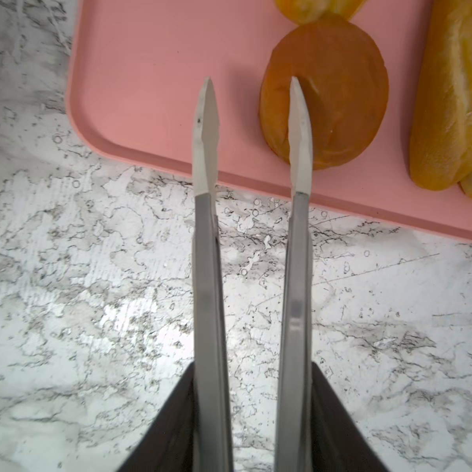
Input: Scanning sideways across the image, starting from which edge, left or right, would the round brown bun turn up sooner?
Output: right
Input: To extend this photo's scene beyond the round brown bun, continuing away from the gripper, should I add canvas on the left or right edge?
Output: right
